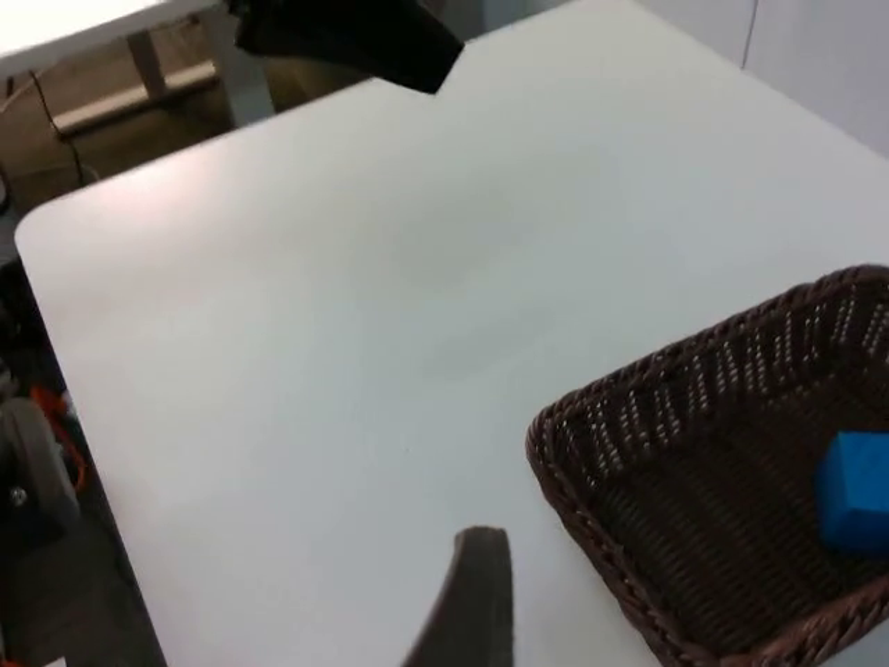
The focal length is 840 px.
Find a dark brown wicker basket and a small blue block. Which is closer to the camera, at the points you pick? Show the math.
Dark brown wicker basket: pixel (674, 464), depth ≈ 55.2 cm
Small blue block: pixel (853, 471), depth ≈ 47.7 cm
Comparison: 47.7 < 55.2
Closer: small blue block
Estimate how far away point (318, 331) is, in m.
0.666
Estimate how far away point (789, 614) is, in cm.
48.3
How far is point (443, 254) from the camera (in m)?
0.716
